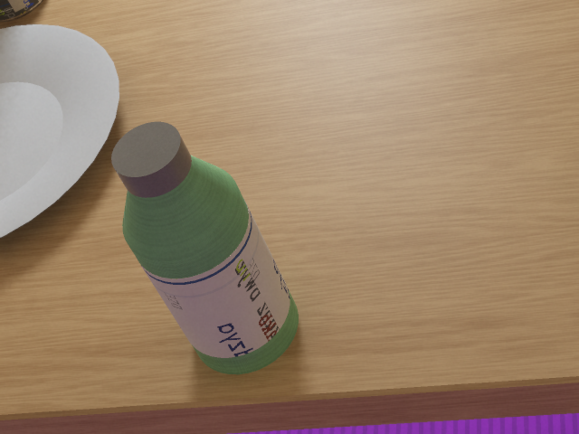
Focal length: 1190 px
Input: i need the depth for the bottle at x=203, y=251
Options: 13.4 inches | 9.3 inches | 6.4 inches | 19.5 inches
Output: 19.5 inches
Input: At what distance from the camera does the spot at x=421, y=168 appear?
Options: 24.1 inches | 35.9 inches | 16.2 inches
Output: 24.1 inches
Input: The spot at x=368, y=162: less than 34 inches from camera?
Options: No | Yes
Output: Yes
